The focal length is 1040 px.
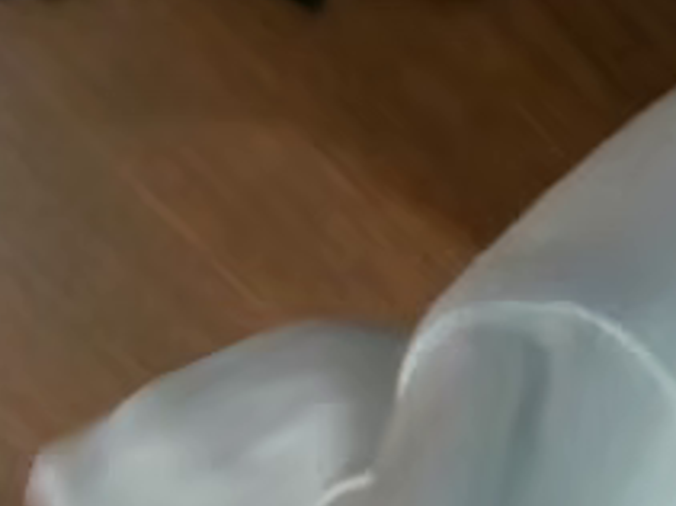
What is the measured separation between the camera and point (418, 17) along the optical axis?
0.268 m

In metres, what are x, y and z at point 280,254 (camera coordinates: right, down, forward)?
(-0.015, 0.001, 0.279)

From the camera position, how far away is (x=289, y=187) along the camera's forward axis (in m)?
0.277

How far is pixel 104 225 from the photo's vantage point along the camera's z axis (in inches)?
11.18

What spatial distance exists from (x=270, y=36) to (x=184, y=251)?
6.1 centimetres

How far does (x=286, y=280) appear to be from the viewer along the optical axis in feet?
0.917

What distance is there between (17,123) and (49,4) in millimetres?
32

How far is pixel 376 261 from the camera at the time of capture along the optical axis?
27.6cm

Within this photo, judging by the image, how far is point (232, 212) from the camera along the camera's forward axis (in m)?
0.279

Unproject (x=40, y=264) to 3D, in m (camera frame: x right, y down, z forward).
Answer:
(-0.079, 0.003, 0.287)

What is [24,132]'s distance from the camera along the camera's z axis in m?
0.284

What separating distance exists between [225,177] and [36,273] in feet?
0.191

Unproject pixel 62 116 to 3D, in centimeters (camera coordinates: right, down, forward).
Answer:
(-7.1, -3.5, 28.2)

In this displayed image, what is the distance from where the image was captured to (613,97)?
264 millimetres

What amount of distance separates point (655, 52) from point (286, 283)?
0.112m

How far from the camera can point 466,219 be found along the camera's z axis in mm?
272

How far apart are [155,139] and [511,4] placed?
0.098 m
